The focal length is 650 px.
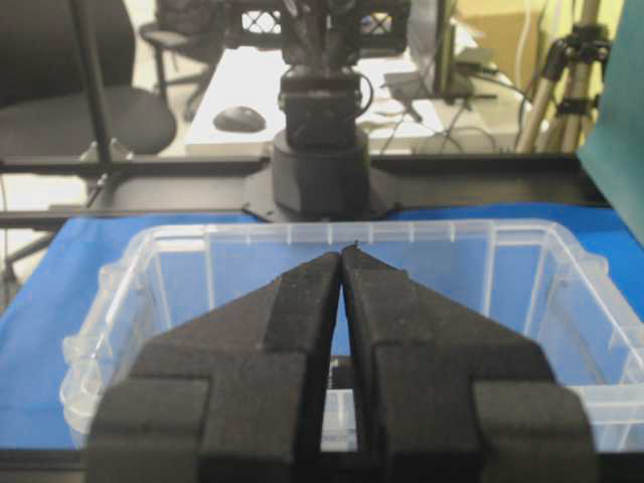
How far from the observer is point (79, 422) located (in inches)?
12.50

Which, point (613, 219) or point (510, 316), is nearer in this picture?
point (510, 316)

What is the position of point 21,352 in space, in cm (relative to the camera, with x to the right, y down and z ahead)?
(-24.4, 8.4, 53.2)

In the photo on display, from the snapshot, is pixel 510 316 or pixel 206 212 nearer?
pixel 510 316

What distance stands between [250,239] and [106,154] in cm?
38.9

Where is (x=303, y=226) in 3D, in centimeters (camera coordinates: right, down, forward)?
(-1.2, -1.6, 44.9)

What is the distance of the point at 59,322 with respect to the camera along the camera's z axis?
0.56 meters

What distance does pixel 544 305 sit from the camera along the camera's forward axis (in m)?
0.45

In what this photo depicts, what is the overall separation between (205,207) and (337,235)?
11.34 inches

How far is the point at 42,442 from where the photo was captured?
457mm

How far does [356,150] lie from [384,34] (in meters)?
0.12

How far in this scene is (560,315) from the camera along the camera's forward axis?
424 mm

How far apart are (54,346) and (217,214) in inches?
8.54

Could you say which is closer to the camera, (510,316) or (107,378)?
(107,378)

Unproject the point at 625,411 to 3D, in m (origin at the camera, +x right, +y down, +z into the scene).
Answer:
(0.150, 0.080, 0.322)

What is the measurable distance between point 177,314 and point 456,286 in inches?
8.05

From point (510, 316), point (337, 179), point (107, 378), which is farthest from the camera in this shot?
point (337, 179)

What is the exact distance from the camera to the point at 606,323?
0.36 m

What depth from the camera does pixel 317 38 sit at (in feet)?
1.83

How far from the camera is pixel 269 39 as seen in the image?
0.57 meters

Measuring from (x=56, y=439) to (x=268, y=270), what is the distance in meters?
0.19

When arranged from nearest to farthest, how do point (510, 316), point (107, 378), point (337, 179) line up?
1. point (107, 378)
2. point (510, 316)
3. point (337, 179)

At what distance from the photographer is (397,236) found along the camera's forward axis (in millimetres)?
447
